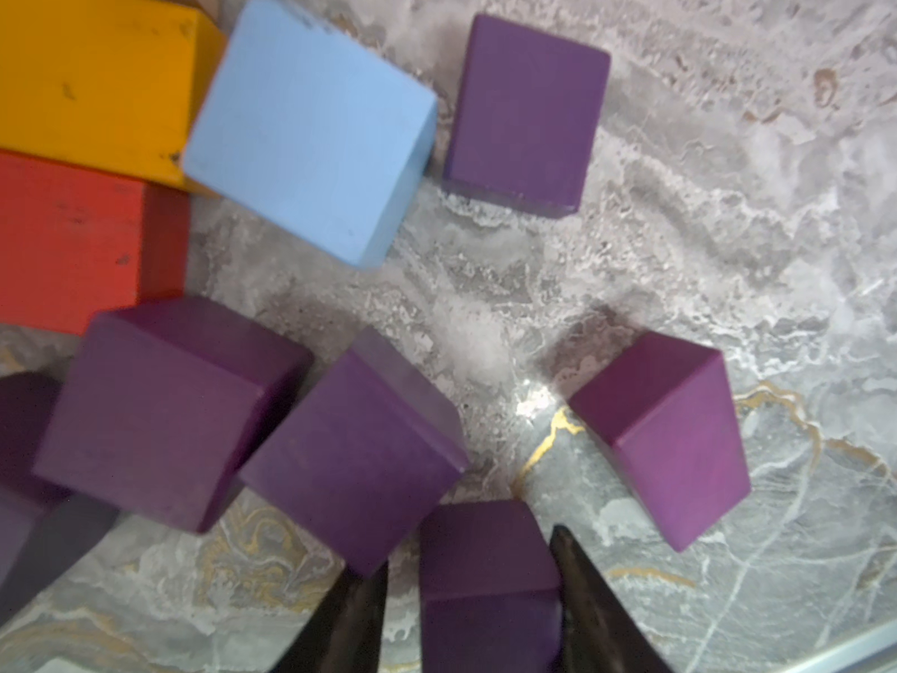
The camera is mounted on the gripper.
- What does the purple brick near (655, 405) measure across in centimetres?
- About 3.0 cm.
